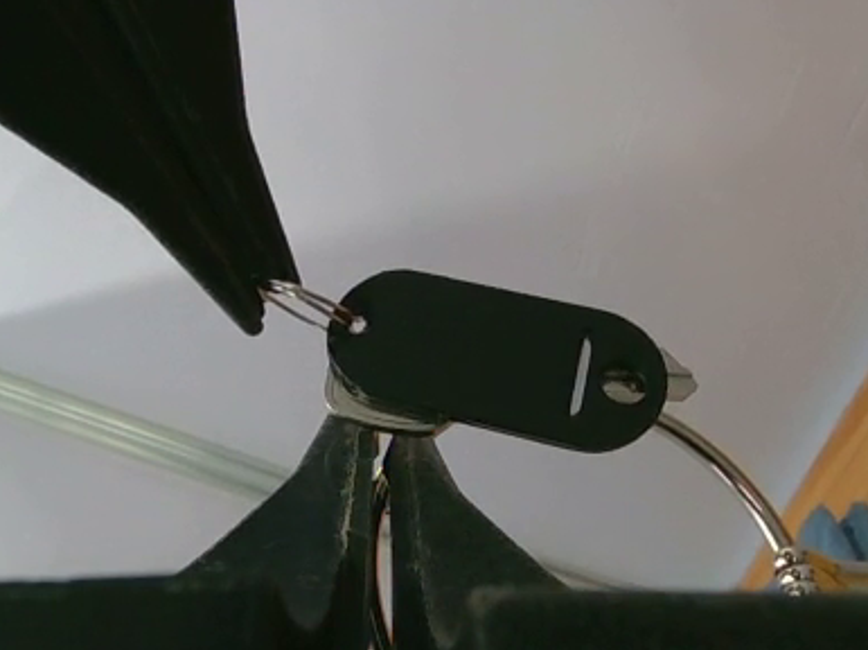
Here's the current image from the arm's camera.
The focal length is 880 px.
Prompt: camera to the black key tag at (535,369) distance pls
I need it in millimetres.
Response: 126 millimetres.

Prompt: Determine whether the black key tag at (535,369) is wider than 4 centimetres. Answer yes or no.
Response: no

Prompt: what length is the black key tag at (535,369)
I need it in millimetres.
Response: 48 millimetres end to end.

